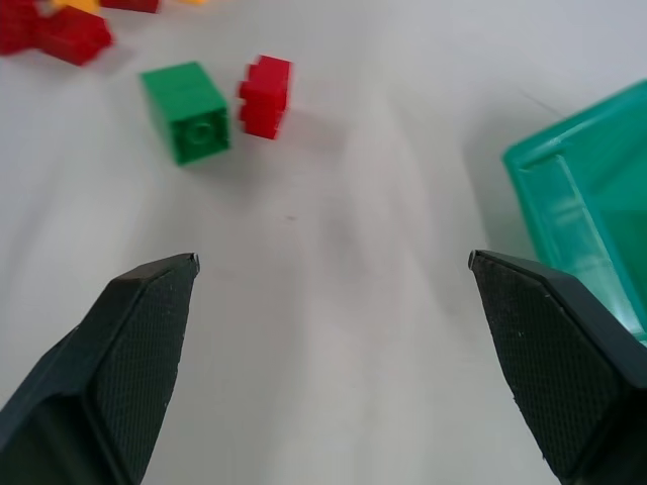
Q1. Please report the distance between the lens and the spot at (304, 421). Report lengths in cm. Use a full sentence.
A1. Along the camera's viewing axis, the spot at (304, 421) is 16.3 centimetres out.

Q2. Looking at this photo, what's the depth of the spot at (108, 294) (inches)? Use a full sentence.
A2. Seen from the camera, the spot at (108, 294) lies at a depth of 2.8 inches.

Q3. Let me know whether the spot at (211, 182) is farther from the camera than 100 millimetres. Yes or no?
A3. yes

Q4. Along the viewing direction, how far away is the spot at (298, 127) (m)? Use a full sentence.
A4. From where the picture was taken, the spot at (298, 127) is about 0.243 metres away.

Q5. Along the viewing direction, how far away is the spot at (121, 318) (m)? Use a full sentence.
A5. From where the picture was taken, the spot at (121, 318) is about 0.066 metres away.

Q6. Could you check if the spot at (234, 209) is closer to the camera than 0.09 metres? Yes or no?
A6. no

